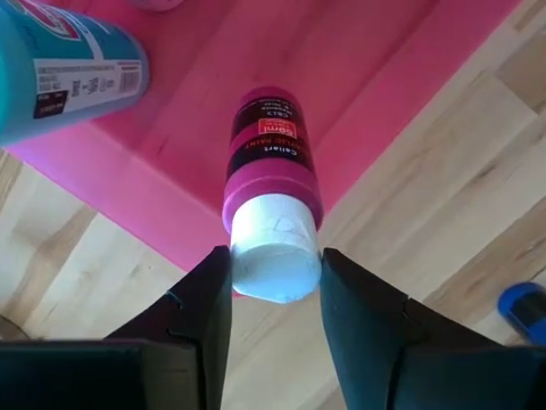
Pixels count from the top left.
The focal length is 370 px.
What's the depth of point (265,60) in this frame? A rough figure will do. approximately 22 centimeters
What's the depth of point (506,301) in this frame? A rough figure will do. approximately 26 centimeters
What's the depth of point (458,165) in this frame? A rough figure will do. approximately 24 centimeters
